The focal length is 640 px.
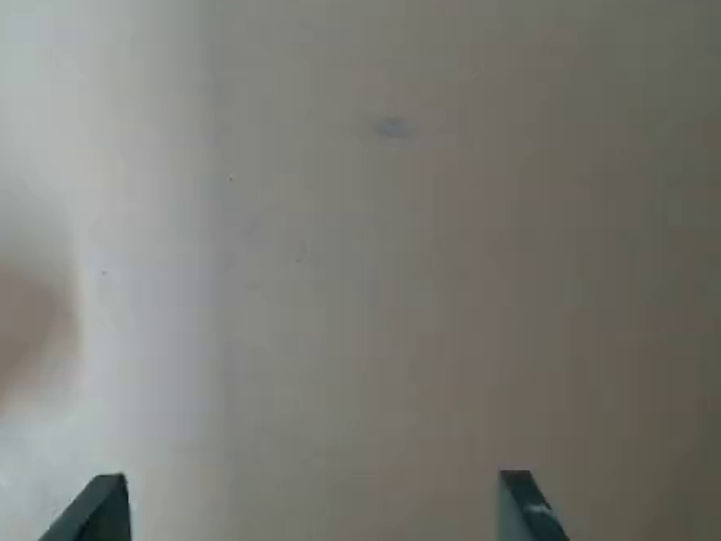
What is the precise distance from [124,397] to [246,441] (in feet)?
0.425

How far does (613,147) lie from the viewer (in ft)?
2.032

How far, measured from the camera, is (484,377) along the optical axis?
0.640 metres

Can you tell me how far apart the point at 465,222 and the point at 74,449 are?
0.452 metres

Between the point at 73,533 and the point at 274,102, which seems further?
the point at 274,102

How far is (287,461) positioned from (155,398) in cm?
14.6

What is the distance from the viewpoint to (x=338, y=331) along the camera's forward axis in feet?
2.078

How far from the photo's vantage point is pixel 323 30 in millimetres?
604

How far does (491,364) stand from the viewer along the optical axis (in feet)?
2.097

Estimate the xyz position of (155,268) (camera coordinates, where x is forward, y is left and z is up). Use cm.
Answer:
(62.4, 20.1, 0.2)

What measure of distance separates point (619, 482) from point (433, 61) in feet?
1.517

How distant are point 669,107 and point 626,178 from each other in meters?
0.080

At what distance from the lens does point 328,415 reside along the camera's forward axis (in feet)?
2.104

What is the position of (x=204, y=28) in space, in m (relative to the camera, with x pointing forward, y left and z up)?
(0.603, 0.149, 0.232)

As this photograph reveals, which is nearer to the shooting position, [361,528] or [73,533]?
[73,533]

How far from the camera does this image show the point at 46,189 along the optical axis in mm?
615

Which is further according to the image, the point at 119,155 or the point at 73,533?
the point at 119,155

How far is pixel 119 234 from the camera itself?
0.621m

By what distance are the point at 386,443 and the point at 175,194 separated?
323 millimetres

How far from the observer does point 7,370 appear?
2.075 feet

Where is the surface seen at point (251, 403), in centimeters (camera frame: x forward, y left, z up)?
(63.9, 10.9, -13.3)
